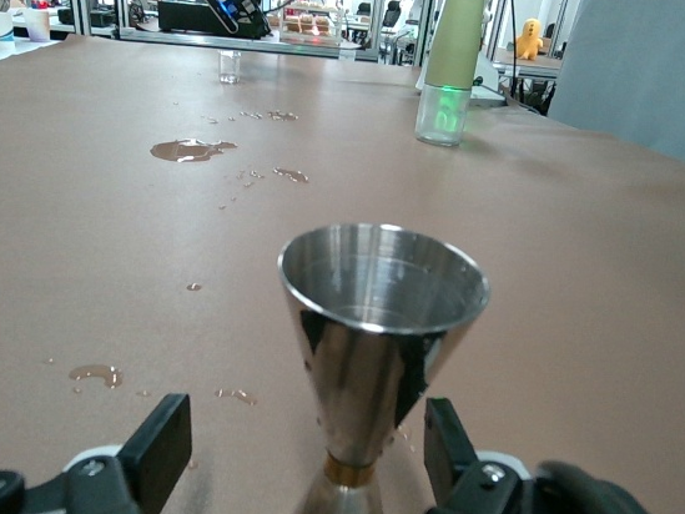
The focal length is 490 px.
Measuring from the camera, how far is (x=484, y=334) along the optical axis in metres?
0.30

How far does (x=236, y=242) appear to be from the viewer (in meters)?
0.37

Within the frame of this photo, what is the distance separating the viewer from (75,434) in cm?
19.9

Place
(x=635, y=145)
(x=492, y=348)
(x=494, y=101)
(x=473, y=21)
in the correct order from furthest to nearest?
(x=494, y=101)
(x=635, y=145)
(x=473, y=21)
(x=492, y=348)

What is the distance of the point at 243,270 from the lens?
1.096ft

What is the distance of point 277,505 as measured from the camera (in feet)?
0.60

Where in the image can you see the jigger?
(382, 317)

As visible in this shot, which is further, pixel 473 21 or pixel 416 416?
pixel 473 21

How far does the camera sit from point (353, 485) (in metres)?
0.14

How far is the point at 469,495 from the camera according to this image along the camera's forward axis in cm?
10.2

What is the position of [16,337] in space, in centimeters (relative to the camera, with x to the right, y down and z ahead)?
(-16.9, 4.2, 24.8)

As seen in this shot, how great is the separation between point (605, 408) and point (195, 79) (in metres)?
1.03

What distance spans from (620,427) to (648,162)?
662 mm

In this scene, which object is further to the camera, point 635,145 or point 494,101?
point 494,101

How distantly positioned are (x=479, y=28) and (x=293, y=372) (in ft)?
1.97

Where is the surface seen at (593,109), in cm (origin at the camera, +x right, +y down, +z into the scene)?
(92.2, -54.4, 176.5)

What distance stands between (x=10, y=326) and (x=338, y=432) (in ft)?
0.73

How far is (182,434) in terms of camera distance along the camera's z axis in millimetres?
151
